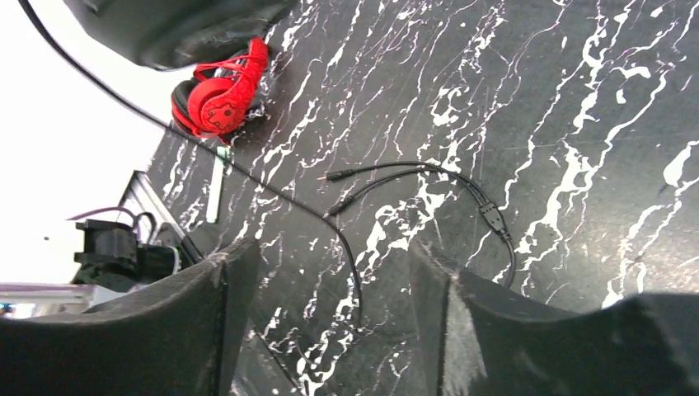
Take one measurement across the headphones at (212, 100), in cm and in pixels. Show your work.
Real size ≈ 18.1 cm
Endpoints: (183, 130), (266, 47)
Apparent size = sqrt((266 - 183)^2 + (130 - 47)^2) = 117 px
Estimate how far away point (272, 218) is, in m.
0.468
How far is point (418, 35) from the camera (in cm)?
39.5
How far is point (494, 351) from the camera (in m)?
0.068
